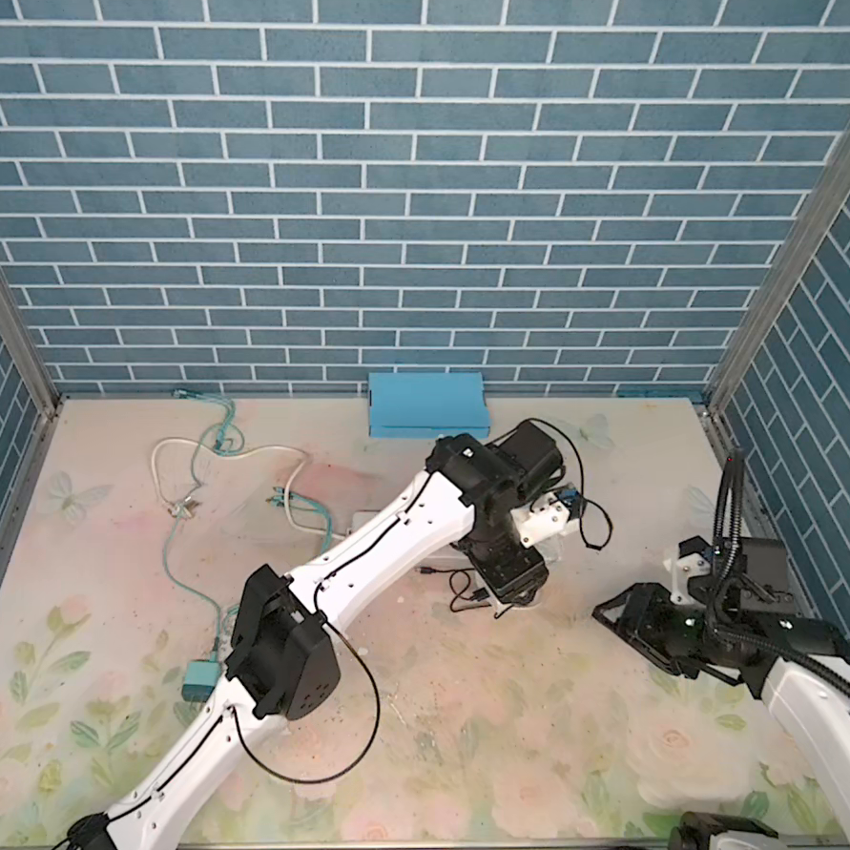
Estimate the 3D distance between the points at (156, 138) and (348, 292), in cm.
34.9
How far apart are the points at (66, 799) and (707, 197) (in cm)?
114.4
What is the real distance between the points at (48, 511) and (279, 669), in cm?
64.1
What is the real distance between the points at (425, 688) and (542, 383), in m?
0.61
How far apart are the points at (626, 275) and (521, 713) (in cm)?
67.2
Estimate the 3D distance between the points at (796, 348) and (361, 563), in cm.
85.4
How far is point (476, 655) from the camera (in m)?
0.94
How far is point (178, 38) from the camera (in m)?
0.83
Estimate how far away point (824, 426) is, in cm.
99.5
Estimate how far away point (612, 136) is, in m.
0.93
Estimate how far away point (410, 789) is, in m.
0.83
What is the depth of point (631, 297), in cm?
112.3
